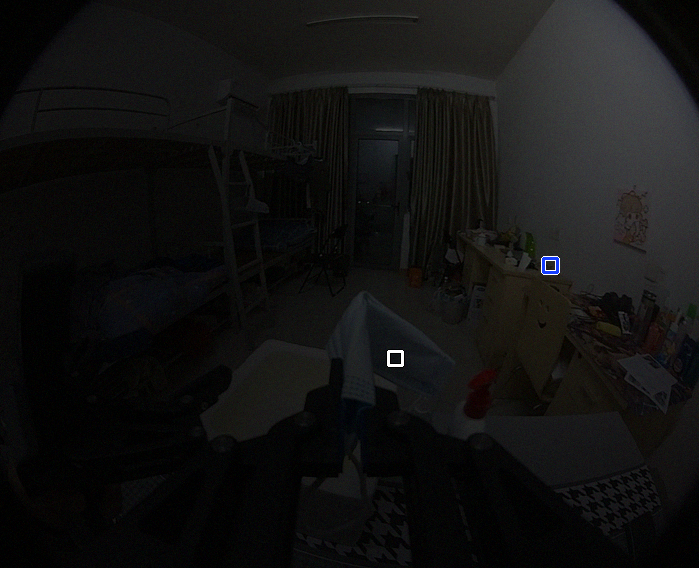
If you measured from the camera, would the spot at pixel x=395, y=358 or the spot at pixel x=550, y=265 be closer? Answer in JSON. {"result": "spot at pixel x=395, y=358"}
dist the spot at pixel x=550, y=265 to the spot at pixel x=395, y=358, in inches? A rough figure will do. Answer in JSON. {"result_in": 89}
